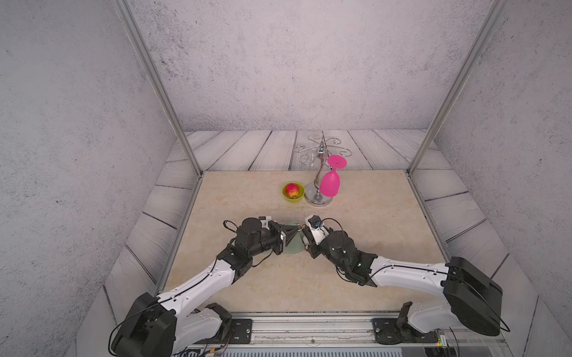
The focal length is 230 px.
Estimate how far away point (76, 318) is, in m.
0.571
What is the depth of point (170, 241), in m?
1.002
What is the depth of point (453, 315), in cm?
48.5
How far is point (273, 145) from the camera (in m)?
1.141
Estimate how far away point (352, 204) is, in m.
1.094
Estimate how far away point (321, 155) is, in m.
0.928
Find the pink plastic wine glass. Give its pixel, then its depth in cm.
(330, 182), 91.1 cm
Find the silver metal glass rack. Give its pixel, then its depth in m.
(321, 146), 0.906 m
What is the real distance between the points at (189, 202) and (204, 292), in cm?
76.5
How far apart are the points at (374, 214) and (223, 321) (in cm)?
76.0
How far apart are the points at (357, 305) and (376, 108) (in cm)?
80.8
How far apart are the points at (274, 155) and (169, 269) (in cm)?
69.9
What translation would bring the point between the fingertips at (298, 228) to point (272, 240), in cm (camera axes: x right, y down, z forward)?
-8.2, 2.1, -8.1
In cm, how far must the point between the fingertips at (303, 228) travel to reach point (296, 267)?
19.2
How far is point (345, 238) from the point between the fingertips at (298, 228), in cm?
20.8
